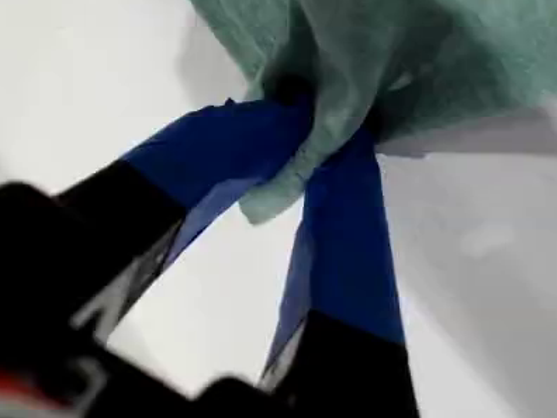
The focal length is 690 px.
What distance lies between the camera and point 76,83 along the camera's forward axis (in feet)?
0.664

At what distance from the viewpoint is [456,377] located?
0.558 ft

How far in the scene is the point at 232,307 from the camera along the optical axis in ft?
0.692

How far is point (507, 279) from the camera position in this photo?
0.147 metres

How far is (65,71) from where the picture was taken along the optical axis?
0.663ft

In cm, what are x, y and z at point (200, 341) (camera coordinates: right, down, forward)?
(-2.5, 4.3, 22.9)

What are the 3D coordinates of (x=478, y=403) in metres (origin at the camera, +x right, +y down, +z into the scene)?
(0.049, 0.048, 0.171)

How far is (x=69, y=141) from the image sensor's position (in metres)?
0.219

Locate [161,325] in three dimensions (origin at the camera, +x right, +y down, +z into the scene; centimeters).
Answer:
(-3.9, 3.9, 23.7)

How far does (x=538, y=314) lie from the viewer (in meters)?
0.148

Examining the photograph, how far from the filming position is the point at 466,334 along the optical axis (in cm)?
16.2

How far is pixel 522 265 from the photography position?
144 mm
